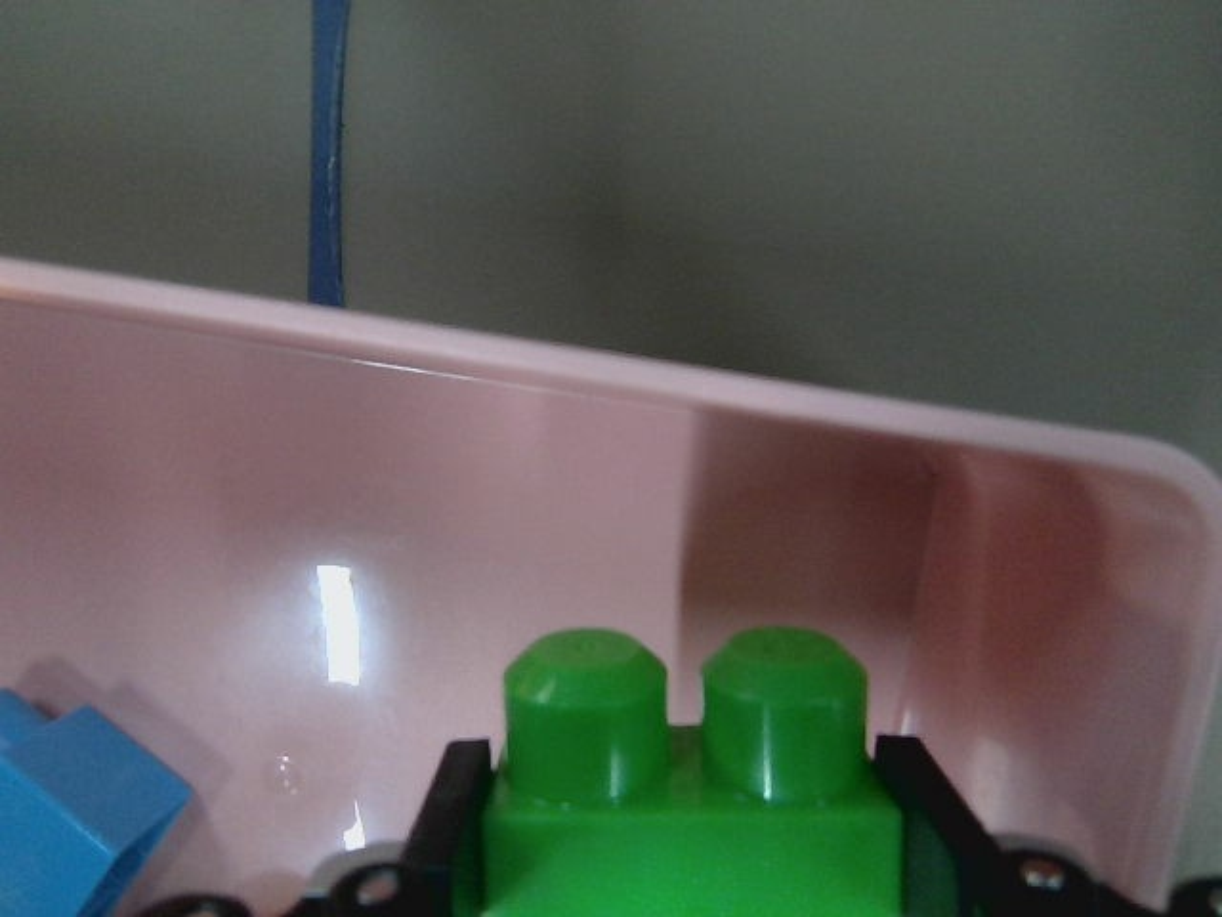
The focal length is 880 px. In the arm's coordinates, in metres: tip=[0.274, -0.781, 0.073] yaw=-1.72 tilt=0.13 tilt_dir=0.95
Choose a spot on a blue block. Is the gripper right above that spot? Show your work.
Blue block: at (90, 801)
Spot straight below the gripper: (682, 784)
Gap right in the image ~ -0.145 m
Gap up in the image ~ -0.024 m
Image right, in the arm's axes = (cos(yaw), sin(yaw)) = (cos(-1.72), sin(-1.72)) = (-0.149, -0.989)
Image up, in the arm's axes = (-sin(yaw), cos(yaw)) = (0.989, -0.149)
Move = gap right * image right + gap up * image up = -0.145 * (-0.149, -0.989) + (-0.024) * (0.989, -0.149) = (-0.002, 0.147) m
Goal = tip + move = (0.274, -0.781) + (-0.002, 0.147) = (0.272, -0.634) m
Length of the move = sqrt((-0.002)**2 + 0.147**2) = 0.147 m
Lined up (within 0.02 m)? 0.147 >= 0.02, so no
